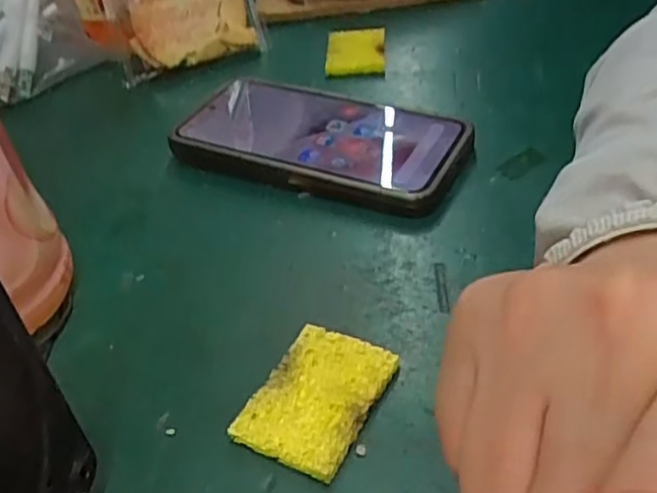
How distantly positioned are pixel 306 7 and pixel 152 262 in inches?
10.87

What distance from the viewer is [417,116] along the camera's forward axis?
0.37 meters

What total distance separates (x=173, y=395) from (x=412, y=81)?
253 millimetres

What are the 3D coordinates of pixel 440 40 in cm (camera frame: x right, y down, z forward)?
(7.6, -13.9, 45.5)

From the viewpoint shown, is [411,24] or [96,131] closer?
[96,131]

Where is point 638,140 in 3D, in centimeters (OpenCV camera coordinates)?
(10.3, -3.5, 22.4)

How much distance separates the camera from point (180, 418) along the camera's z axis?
0.819 feet

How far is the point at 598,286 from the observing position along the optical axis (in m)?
0.13

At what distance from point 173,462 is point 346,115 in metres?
0.21

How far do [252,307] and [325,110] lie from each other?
0.14m

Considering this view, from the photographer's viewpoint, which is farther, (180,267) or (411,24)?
(411,24)

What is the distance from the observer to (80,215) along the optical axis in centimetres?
35.0

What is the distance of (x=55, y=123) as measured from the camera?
0.43 metres

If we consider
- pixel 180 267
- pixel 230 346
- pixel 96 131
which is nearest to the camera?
pixel 230 346

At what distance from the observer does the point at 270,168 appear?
0.35m

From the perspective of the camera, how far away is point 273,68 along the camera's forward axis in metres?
0.48

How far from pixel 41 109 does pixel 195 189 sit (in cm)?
16.1

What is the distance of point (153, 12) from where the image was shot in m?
0.44

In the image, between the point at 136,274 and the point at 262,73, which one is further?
the point at 262,73

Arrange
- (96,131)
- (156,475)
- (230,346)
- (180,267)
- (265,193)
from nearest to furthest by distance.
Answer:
(156,475), (230,346), (180,267), (265,193), (96,131)

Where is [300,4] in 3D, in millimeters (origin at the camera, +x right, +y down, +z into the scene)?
(-22, -184, 513)

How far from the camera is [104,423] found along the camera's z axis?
0.25 meters

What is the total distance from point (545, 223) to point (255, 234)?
152mm
